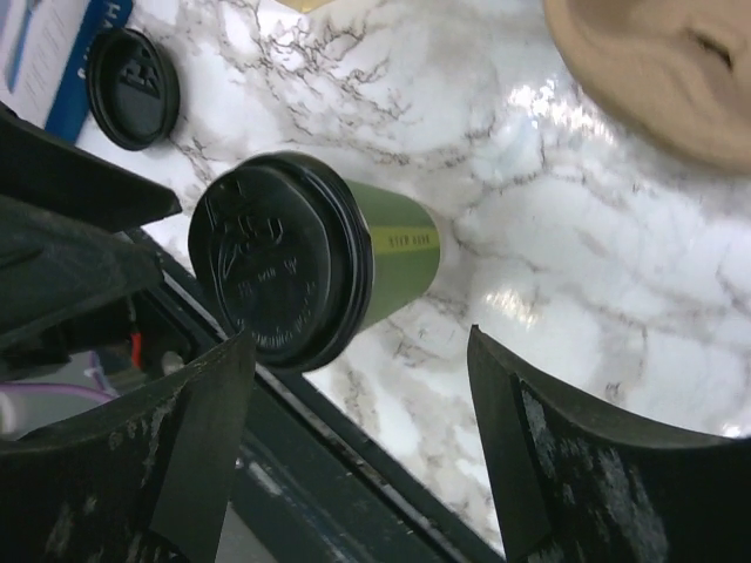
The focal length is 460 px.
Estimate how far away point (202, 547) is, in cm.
10.3
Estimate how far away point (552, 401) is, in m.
0.087
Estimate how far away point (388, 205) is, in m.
0.215
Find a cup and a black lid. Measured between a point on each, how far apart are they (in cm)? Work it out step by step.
Cup: at (306, 255), depth: about 17.0 cm
Black lid: at (132, 76), depth: about 37.6 cm
Offset across the image: about 23.9 cm
Depth offset = 37.6 - 17.0 = 20.6 cm
Straight-line distance = sqrt(offset across the image^2 + depth offset^2) = sqrt(23.9^2 + 20.6^2) = 31.6 cm
